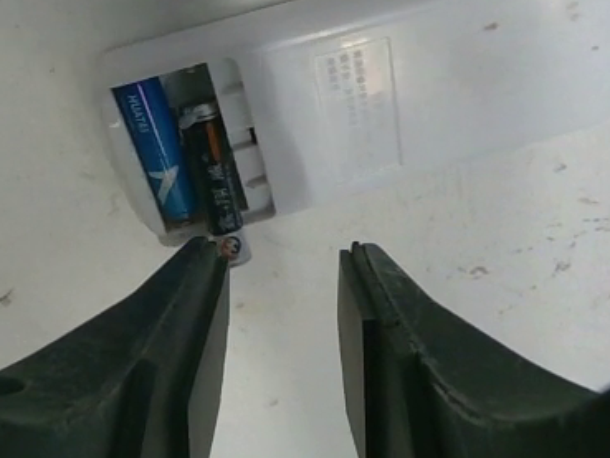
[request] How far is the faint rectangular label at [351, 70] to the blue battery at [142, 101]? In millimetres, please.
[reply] About 47 mm
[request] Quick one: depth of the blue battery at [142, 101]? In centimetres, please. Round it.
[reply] About 16 cm
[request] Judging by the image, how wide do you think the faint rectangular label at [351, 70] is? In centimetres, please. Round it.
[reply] About 2 cm
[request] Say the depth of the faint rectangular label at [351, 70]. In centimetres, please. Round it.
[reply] About 16 cm
